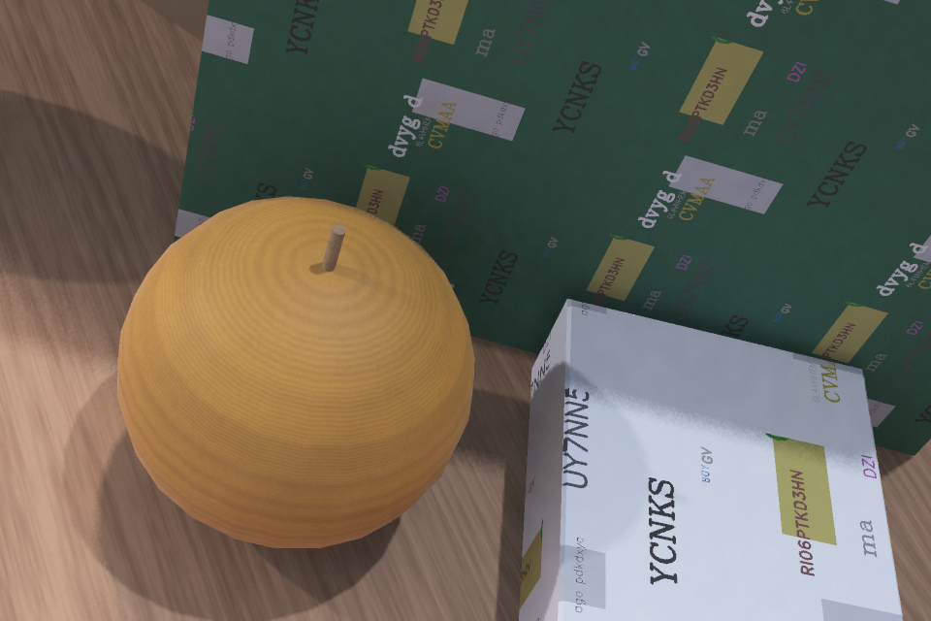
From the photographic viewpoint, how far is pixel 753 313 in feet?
1.004

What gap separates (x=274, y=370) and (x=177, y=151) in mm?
127

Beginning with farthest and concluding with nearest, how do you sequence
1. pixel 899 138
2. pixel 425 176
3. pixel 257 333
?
pixel 425 176 > pixel 899 138 > pixel 257 333

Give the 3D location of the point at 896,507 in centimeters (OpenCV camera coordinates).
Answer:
(10.7, 4.9, 32.6)

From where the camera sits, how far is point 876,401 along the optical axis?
0.324 metres

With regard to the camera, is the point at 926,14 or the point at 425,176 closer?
the point at 926,14

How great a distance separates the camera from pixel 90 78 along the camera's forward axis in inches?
13.64

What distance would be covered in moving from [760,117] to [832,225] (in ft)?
0.112

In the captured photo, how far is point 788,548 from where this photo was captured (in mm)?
273

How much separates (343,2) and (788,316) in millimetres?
127

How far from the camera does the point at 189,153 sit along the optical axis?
290mm

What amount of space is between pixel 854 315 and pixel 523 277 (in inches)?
3.03

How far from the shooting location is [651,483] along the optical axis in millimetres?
274

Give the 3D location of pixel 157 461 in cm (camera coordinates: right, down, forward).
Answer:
(-5.7, 2.8, 24.2)

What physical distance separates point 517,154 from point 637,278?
0.148ft

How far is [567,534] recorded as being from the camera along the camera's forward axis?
10.25 inches

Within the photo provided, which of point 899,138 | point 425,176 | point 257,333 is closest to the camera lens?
point 257,333

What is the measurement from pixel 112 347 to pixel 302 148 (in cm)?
6.3

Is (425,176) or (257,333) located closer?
(257,333)

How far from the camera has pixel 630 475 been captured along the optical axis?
27.4cm

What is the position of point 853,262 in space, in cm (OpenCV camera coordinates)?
(8.6, -1.1, 29.0)

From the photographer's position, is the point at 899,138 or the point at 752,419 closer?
the point at 899,138

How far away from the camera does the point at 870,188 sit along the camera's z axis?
27.4 cm
